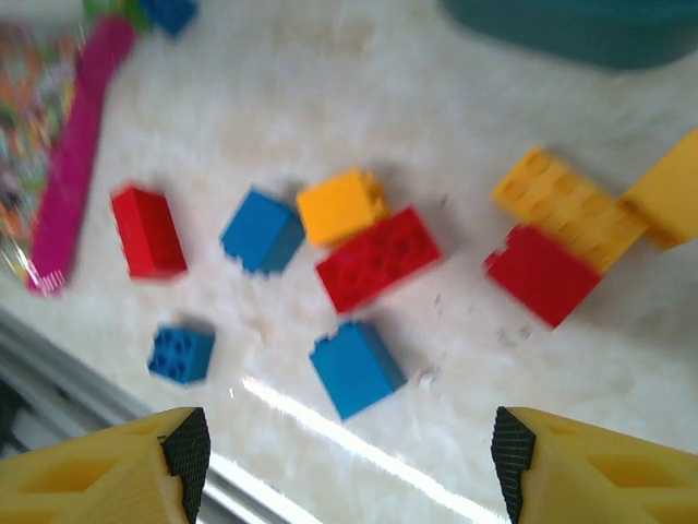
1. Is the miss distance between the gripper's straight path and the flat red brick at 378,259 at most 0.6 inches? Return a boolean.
False
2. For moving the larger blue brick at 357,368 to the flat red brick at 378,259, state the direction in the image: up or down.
Up
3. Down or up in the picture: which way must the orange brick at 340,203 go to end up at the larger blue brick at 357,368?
Down
